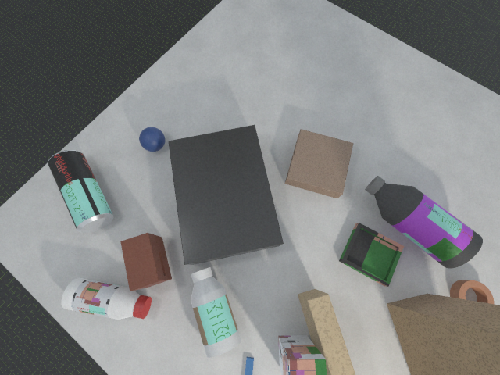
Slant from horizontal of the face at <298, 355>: 90°
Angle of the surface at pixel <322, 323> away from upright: 90°
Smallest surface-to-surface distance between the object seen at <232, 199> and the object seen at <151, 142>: 0.023 m
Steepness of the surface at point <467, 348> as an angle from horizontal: 90°
